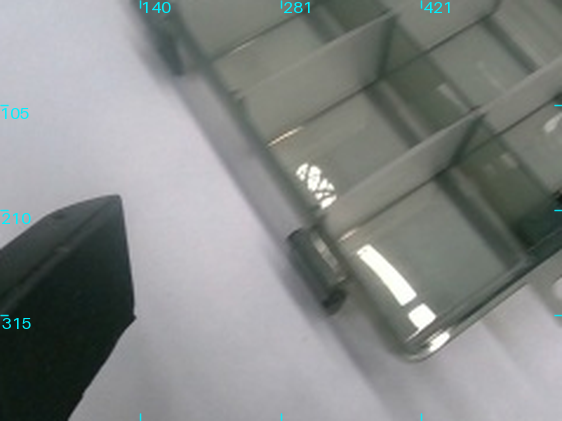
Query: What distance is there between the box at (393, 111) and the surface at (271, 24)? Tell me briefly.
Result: Close to 67 mm.
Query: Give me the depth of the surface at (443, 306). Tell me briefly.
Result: Its depth is about 180 mm.
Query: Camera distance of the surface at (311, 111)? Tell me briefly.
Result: I'd say 204 mm.
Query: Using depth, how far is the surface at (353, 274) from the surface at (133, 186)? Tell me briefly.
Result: ~103 mm
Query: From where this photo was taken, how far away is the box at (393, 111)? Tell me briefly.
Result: Around 206 mm.
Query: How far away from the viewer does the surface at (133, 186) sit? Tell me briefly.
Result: 207 mm from the camera.
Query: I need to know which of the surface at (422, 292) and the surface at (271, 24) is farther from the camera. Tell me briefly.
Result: The surface at (271, 24) is the more distant one.
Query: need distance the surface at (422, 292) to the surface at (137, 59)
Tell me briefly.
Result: My estimate is 155 mm.
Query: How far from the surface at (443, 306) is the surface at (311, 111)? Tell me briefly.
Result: It's about 90 mm.
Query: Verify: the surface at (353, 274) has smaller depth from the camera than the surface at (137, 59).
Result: Yes
